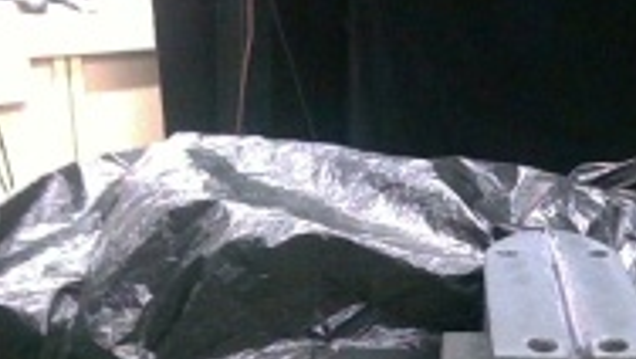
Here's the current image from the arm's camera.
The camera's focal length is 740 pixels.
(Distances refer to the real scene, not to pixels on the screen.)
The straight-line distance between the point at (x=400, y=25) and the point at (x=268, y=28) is 0.3 m.
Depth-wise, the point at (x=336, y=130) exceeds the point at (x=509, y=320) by 1.6 m.
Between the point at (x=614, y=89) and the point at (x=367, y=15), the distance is 0.6 m.
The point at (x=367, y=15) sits 1.6 m from the camera.
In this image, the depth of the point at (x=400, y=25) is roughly 1.5 m.
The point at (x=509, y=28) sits 1.3 m from the camera.
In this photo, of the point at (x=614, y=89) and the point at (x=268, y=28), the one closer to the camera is the point at (x=614, y=89).
